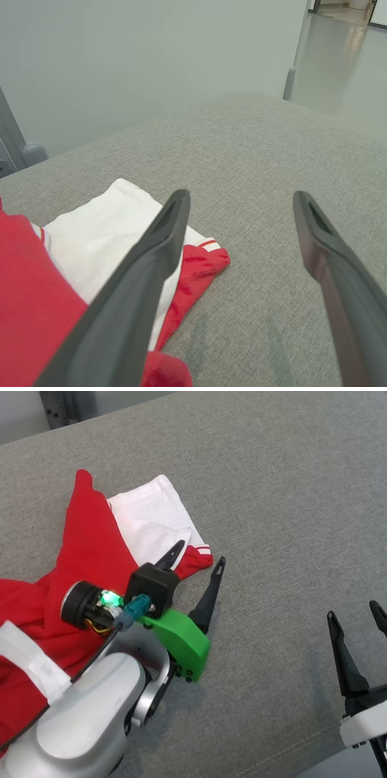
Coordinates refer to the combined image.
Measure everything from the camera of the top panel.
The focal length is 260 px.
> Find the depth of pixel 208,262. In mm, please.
194
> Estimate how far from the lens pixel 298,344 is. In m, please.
0.169
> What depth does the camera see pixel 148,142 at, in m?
0.361
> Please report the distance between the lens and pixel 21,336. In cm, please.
14.0
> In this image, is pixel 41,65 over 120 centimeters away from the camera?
No
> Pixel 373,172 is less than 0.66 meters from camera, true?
Yes
